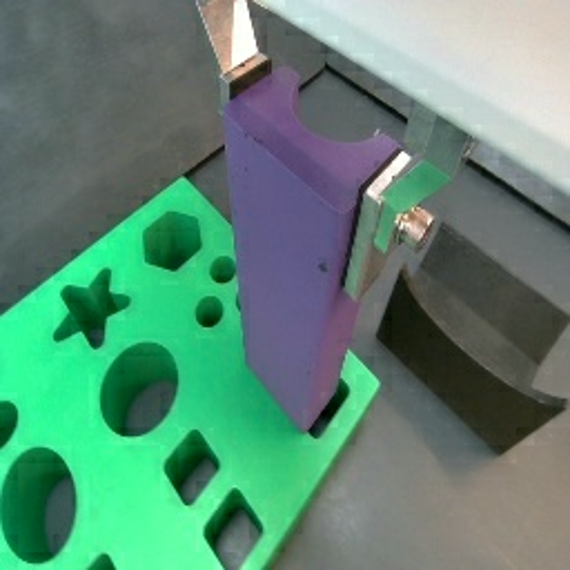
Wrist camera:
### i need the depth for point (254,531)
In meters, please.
about 0.240 m

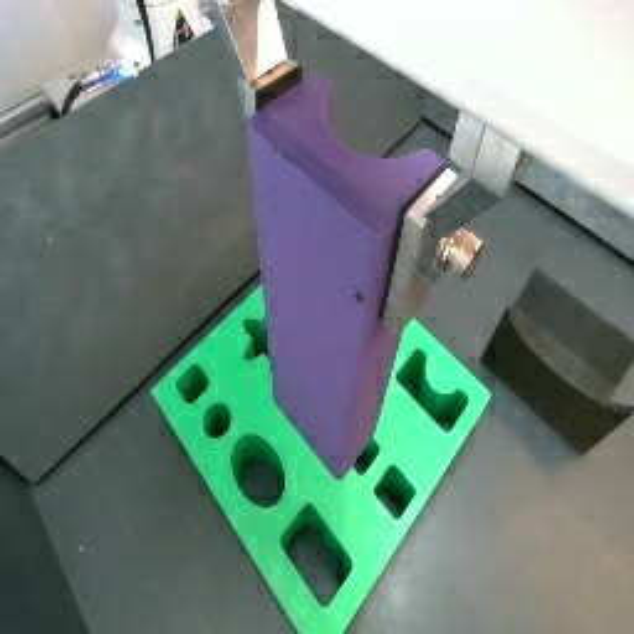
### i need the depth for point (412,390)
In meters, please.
about 0.417 m

